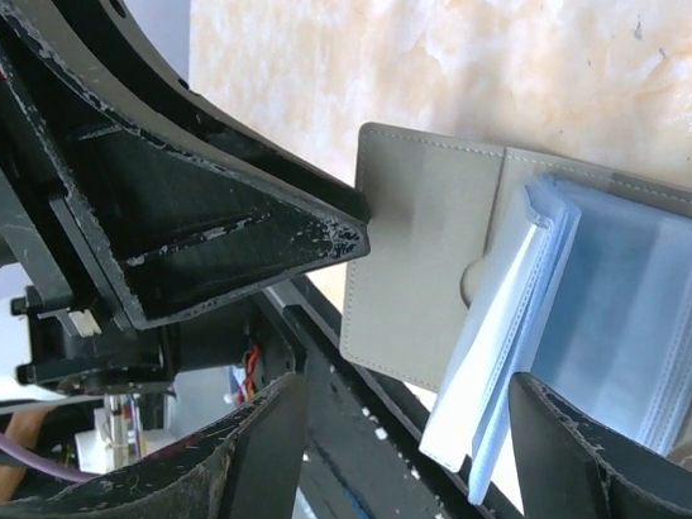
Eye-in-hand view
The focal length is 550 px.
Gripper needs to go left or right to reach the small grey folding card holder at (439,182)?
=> Right
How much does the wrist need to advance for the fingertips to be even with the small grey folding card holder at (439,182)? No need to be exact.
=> 3 inches
